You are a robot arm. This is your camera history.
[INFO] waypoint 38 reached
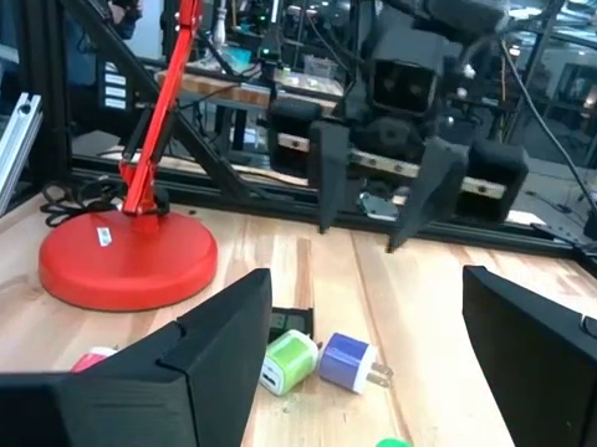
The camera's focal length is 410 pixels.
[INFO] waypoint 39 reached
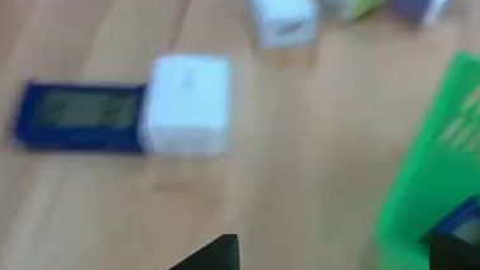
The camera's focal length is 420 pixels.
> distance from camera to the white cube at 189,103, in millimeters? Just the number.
203
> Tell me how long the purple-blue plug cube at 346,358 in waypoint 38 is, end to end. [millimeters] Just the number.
54
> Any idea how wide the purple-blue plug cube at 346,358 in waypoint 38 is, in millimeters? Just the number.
34
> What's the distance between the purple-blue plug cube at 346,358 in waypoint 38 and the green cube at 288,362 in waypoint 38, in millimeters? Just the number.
42
